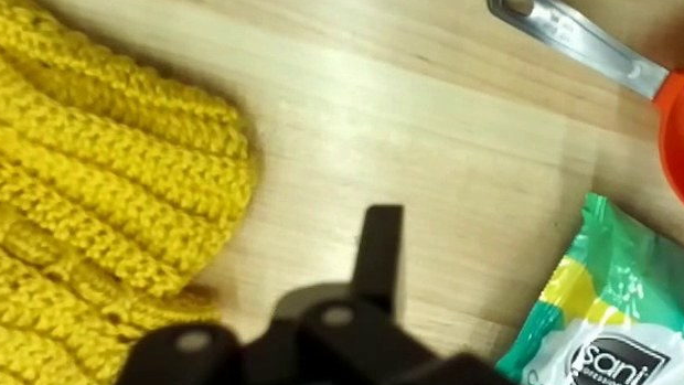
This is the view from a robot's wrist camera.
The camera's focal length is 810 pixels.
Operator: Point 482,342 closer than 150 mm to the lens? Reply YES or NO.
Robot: NO
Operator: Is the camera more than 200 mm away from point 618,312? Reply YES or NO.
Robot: YES
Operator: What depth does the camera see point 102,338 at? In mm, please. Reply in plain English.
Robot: The camera is separated from point 102,338 by 363 mm.
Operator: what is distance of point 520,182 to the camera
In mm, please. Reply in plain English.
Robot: The range from the camera to point 520,182 is 335 mm.
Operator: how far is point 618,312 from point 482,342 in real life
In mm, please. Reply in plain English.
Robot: Point 482,342 and point 618,312 are 88 mm apart.
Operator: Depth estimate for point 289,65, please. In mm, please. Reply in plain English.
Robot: Point 289,65 is at a depth of 336 mm.
